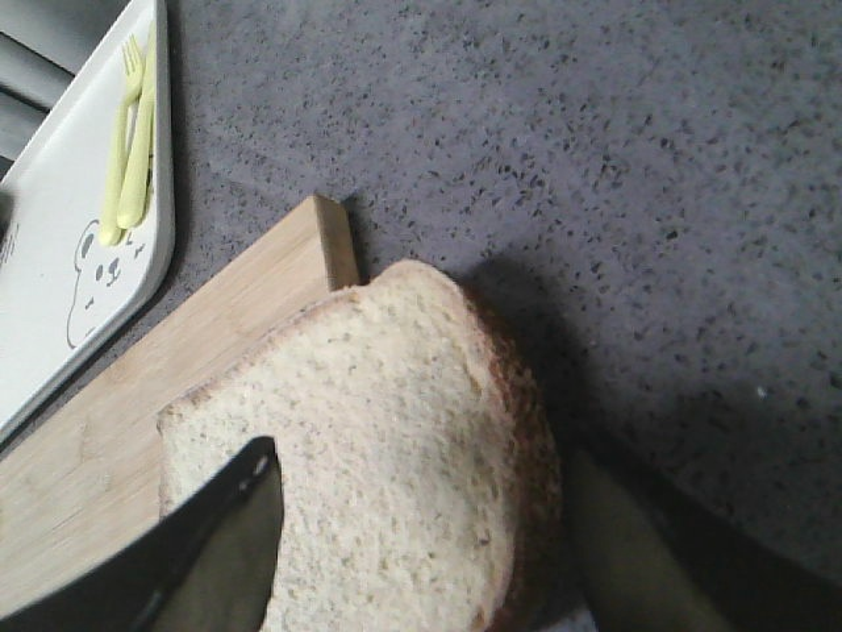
How far off is the wooden cutting board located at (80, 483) from the fingertips in each gripper direction?
=> About 16.0 cm to the left, 11.5 cm down and 15.5 cm forward.
Is the top bread slice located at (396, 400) beyond where the jaws end up after a 2 cm advance along their pointing direction?
=> yes
Compute the lateral displacement of the top bread slice from the center of the fingertips.
=> Just about 0.8 cm to the left.
